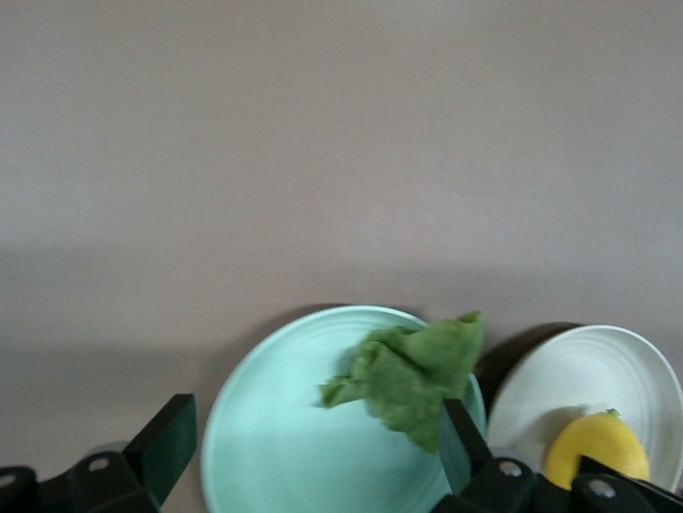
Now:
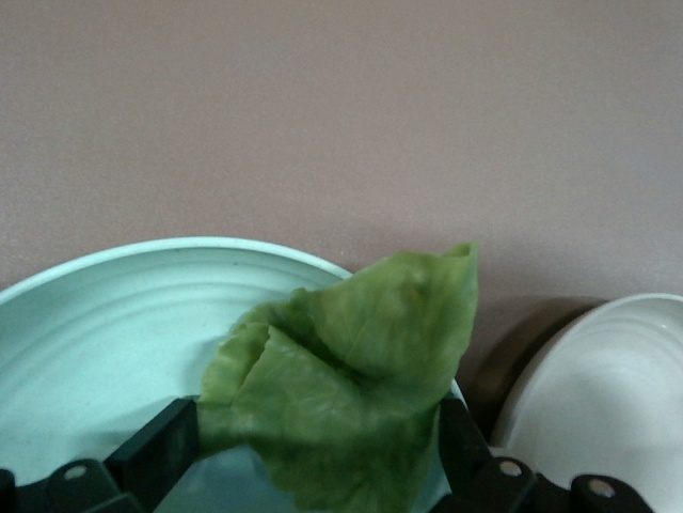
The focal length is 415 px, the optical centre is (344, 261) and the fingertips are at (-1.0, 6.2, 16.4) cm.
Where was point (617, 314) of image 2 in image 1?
[578, 335]
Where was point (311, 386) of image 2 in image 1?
[400, 373]
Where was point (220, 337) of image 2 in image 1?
[355, 346]
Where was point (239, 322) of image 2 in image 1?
[363, 338]
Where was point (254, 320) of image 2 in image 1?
[372, 339]
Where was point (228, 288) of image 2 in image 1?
[360, 323]
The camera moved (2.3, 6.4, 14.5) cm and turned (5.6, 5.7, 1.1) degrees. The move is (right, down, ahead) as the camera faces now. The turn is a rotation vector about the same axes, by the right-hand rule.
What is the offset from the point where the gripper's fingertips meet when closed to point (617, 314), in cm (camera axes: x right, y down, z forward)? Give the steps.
In image 1: (578, 335)
Lens distortion: small
Corrected for the turn = (578, 335) rotated by (-5.6, -5.7, -1.1) degrees = (532, 369)
Disparity in x = 532 − 617 = -85 px
Pixels from centre = 532 − 344 = 188 px
Depth = (focal length × move right − pixels from centre × move ahead) / disparity = (415 × 2.3 − 188 × 14.5) / (-85) = (954.5 − 2726) / (-85) = -1771.5 / (-85) = 20.8 cm
Right of the camera ≈ 13.8 cm
Down from the camera ≈ 2.7 cm
Offset = (right, down, depth) − fingertips = (13.8, 2.7, 20.8) − (-1.0, 6.2, 16.4) = (14.8, -3.5, 4.4) cm
Is that point where the fingertips would close? no
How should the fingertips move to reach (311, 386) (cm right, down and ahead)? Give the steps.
In image 1: (400, 373)
Lens distortion: small
Corrected for the turn = (400, 373) rotated by (-5.6, -5.7, -1.1) degrees = (362, 416)
Disparity in x = 362 − 311 = 51 px
Pixels from centre = 362 − 344 = 18 px
Depth = (focal length × move right − pixels from centre × move ahead) / disparity = (415 × 2.3 − 18 × 14.5) / 51 = (954.5 − 261) / 51 = 693.5 / 51 = 13.6 cm
Right of the camera = (x − centre x) × depth / focal length = (311 − 344) × 13.6 / 415 = -1.1 cm
Down from the camera = (y − centre y) × depth / focal length = (386 − 261) × 13.6 / 415 = 4.1 cm
Offset = (right, down, depth) − fingertips = (-1.1, 4.1, 13.6) − (-1.0, 6.2, 16.4) = (-0.1, -2.1, -2.8) cm
Is that point where the fingertips would close? no
